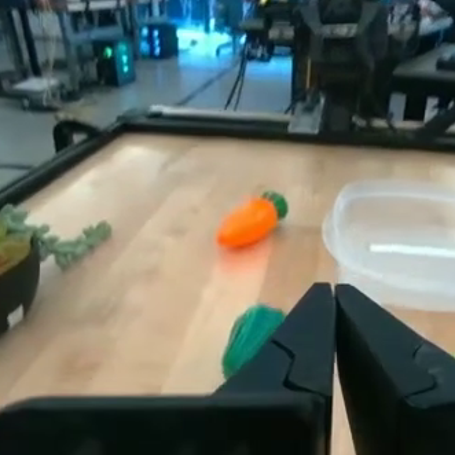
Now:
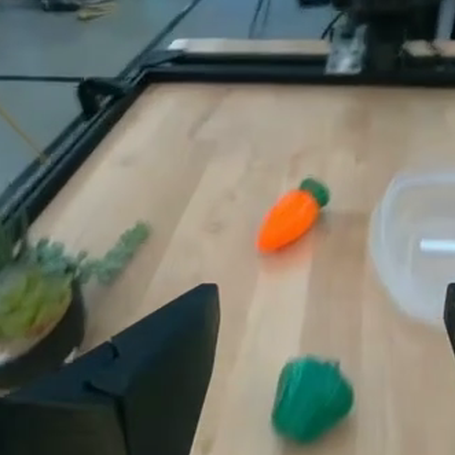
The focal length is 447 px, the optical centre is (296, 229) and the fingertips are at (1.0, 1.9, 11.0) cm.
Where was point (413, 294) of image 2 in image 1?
[365, 280]
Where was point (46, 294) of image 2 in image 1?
[4, 239]
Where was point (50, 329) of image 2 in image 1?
[3, 270]
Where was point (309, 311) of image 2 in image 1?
[265, 295]
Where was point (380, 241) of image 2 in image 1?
[333, 234]
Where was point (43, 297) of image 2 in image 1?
[3, 237]
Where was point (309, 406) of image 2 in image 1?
[260, 341]
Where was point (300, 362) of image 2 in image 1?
[253, 309]
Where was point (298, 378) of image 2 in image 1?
[252, 319]
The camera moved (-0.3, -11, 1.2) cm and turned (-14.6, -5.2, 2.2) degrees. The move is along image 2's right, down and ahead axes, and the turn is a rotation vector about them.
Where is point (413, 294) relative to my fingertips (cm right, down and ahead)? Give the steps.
Same point in image 1: (365, 280)
Lens distortion: small
With the camera's turn undone = (365, 280) rotated by (14.6, 5.2, -2.2) degrees = (408, 162)
Parallax in y = 162 − 294 = -132 px
Pixels from centre = 162 − 229 = -67 px
Depth = (focal length × move down − pixels from centre × move ahead) / parallax = (447 × (-11) − (-67) × 1.2) / (-132) = (-4917 − (-80.4)) / (-132) = -4836.6 / (-132) = 36.6 cm
Right of the camera = (x − centre x) × depth / focal length = (413 − 296) × 36.6 / 447 = 9.6 cm
Down from the camera = (y − centre y) × depth / focal length = (294 − 229) × 36.6 / 447 = 5.3 cm
From the fingertips = (right, down, depth) − fingertips = (9.6, 5.3, 36.6) − (1.0, 1.9, 11.0) = (8.6, 3.4, 25.6) cm
Between the fingers? no
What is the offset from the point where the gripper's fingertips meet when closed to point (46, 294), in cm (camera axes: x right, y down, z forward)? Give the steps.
Same point in image 1: (4, 239)
Lens distortion: small
With the camera's turn undone = (4, 239) rotated by (14.6, 5.2, -2.2) degrees = (51, 136)
Parallax in y = 136 − 294 = -158 px
Pixels from centre = 136 − 229 = -93 px
Depth = (focal length × move down − pixels from centre × move ahead) / parallax = (447 × (-11) − (-93) × 1.2) / (-158) = (-4917 − (-111.6)) / (-158) = -4805.4 / (-158) = 30.4 cm
Right of the camera ≈ -17.2 cm
Down from the camera ≈ 4.5 cm
From the fingertips = (right, down, depth) − fingertips = (-17.2, 4.5, 30.4) − (1.0, 1.9, 11.0) = (-18.2, 2.6, 19.4) cm
Between the fingers? no
